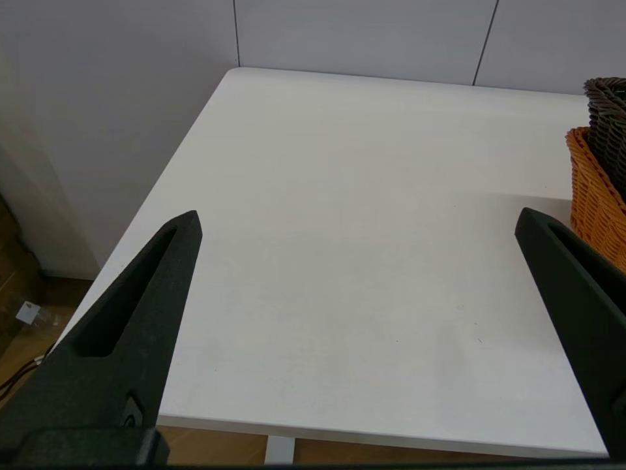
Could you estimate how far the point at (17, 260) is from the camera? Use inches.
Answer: 41.2 in
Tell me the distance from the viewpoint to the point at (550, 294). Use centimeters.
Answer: 10.3 cm
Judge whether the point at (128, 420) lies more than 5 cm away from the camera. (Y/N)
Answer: Y
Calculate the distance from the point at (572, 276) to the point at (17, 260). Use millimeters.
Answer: 1227 mm
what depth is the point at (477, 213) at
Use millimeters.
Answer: 448 mm
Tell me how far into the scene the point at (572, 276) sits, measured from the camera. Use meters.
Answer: 0.093 m
